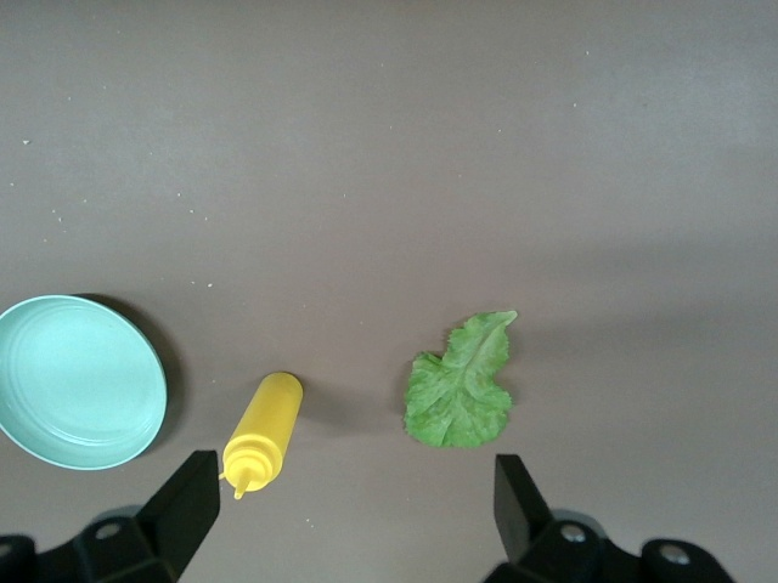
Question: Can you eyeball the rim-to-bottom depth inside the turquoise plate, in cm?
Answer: 1.9

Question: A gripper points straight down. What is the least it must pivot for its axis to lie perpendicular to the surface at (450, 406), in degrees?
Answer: 9

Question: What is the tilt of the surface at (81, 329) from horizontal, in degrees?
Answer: 3

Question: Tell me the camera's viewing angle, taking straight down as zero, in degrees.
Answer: 13

